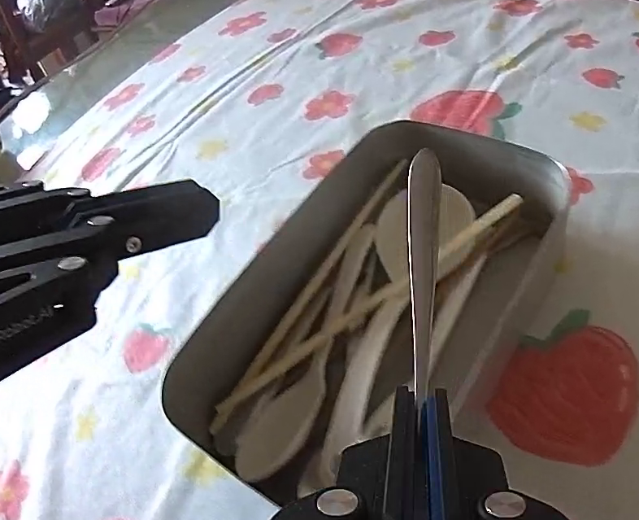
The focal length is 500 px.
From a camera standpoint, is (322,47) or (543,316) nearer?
(543,316)

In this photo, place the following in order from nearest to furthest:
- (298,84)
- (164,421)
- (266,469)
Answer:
1. (266,469)
2. (164,421)
3. (298,84)

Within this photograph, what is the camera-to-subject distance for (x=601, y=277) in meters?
0.242

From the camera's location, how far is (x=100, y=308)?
1.103 ft

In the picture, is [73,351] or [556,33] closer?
[73,351]

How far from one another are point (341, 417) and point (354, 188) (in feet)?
0.445

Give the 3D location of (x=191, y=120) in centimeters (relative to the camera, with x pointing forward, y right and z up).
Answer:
(46.7, -12.9, 13.5)

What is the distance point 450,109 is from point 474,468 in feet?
1.092

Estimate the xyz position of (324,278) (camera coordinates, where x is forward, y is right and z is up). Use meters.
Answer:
(0.274, 0.003, -0.010)

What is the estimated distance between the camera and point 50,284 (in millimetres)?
111

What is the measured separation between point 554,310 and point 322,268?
0.127 metres

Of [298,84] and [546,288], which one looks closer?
[546,288]

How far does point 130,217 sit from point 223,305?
87 millimetres

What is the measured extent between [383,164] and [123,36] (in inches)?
26.93

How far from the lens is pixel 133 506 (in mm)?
234

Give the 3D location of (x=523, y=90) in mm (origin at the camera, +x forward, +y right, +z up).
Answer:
(367, 160, 140)

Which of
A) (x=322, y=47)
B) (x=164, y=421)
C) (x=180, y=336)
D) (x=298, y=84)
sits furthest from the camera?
(x=322, y=47)

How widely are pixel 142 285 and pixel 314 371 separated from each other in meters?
0.159

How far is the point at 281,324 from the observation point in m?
0.262

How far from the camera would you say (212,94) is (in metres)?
0.493

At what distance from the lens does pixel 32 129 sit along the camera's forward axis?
0.618 meters

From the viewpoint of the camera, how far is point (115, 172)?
0.450 m

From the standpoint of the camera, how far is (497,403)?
0.715 feet
